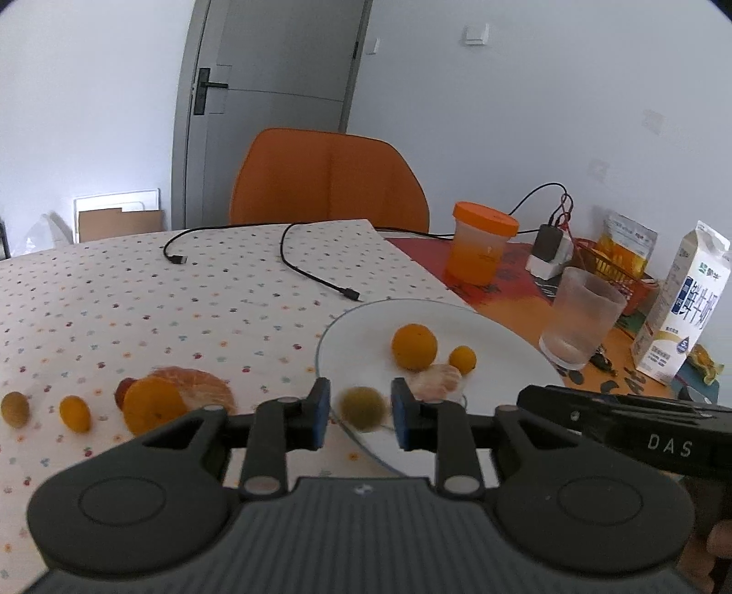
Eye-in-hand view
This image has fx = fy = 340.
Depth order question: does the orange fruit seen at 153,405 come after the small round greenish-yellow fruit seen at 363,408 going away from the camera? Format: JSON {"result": true}
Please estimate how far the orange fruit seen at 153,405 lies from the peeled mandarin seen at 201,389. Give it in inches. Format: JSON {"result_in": 1.7}
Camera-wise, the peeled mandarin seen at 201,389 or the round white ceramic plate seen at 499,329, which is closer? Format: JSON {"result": "peeled mandarin"}
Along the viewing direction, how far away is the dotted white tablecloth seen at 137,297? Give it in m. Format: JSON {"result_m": 0.310}
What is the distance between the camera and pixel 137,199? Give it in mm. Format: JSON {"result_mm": 1339}
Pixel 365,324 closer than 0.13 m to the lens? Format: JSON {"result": false}
